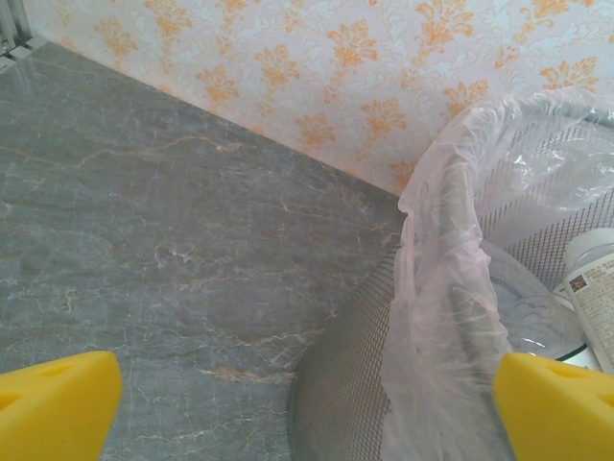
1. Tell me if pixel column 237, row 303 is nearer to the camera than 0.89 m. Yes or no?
yes
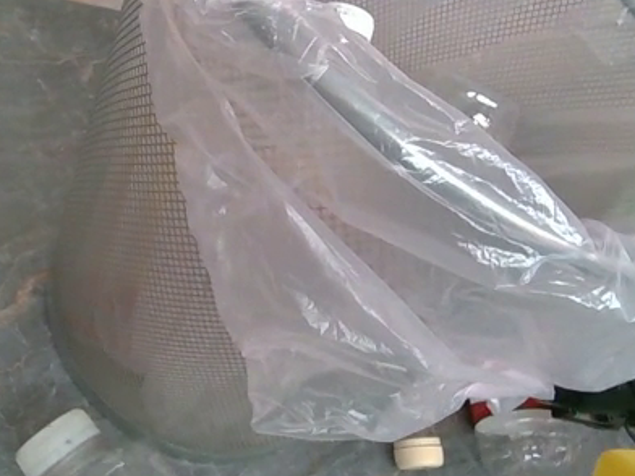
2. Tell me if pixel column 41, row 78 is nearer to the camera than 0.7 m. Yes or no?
yes
